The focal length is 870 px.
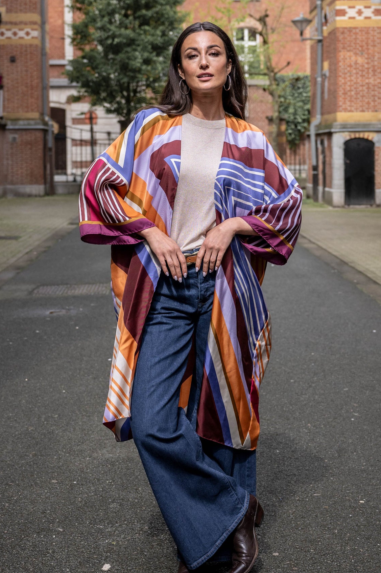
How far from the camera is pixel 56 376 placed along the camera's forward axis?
6520mm

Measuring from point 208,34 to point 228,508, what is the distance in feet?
5.76

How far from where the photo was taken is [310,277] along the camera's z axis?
39.3 feet

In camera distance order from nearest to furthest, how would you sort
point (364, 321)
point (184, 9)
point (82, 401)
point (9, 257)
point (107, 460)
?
point (107, 460) < point (82, 401) < point (364, 321) < point (9, 257) < point (184, 9)

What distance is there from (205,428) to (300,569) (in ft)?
2.15

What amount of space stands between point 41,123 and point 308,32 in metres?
11.2

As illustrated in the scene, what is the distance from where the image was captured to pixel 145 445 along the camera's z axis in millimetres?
3068

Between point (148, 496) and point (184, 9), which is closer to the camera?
point (148, 496)

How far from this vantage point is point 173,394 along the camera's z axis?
3.13 metres

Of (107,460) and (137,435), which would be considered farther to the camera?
(107,460)

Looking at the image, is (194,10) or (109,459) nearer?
(109,459)

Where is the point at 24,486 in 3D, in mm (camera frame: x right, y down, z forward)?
(-803, 969, 4260)

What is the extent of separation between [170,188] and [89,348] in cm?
447

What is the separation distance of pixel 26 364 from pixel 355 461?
10.6 feet

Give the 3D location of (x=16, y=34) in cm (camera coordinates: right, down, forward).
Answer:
(-626, -906, 3149)

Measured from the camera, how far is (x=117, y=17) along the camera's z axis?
32.6 m

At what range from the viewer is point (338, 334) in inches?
317

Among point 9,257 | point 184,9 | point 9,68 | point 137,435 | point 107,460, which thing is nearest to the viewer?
point 137,435

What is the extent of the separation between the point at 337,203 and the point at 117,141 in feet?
76.8

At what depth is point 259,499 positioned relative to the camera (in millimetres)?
4074

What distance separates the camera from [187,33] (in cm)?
328

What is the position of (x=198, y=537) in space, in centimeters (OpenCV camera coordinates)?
(3, 90, 315)

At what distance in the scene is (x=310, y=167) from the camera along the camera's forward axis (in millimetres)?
31437
